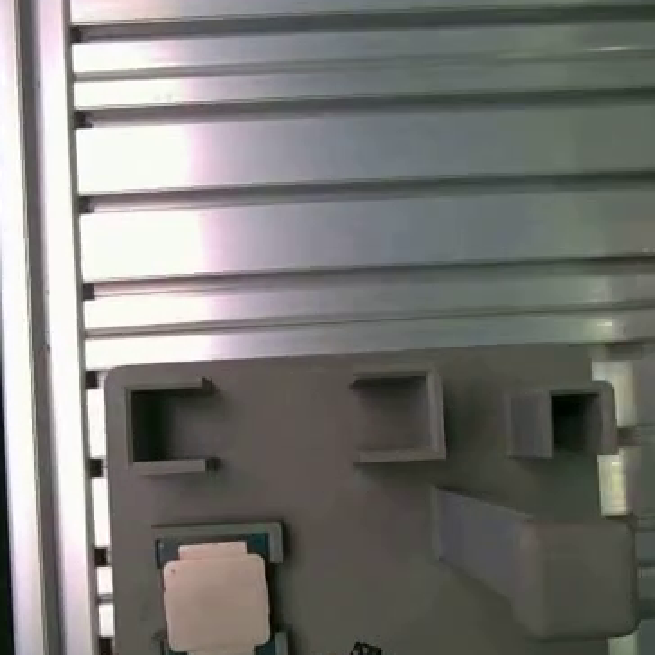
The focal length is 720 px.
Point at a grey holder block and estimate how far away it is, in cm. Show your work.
Location: (565, 574)
Opposite edges: (523, 622), (542, 520)
Span in the image = √((542 - 523)² + (622 - 520)²) = 104 px
True span ≈ 2.7 cm
Depth = focal length × true span / span in the image = 720 × 2.7 / 104 = 18.7 cm
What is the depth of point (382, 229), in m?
0.326
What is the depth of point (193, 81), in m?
0.327
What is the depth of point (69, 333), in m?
0.322
